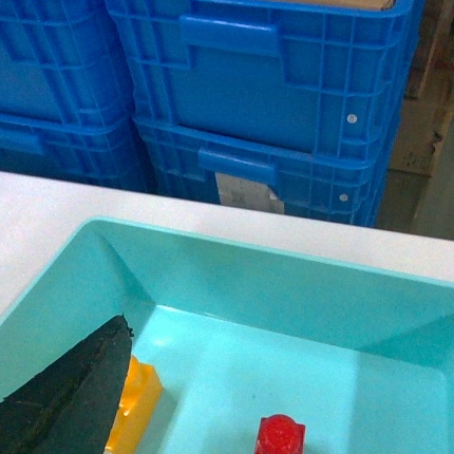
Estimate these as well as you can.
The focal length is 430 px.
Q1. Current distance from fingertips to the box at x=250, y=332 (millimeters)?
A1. Straight-line range from the fingertips to the box at x=250, y=332: 290 millimeters.

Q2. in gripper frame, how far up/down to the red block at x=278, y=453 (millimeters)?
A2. The up/down offset of the red block at x=278, y=453 from the tool axis, in the gripper's own frame, is 174 millimeters down.

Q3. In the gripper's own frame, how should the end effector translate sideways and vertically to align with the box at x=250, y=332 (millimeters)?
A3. In the gripper's own frame, pointing the fingers straight at the box at x=250, y=332 calls for a shift of 26 millimeters left and 195 millimeters down.

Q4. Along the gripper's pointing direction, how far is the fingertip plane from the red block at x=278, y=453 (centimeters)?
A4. The red block at x=278, y=453 lies ahead of the gripper tips, along the gripper axis, by 8.3 centimeters.

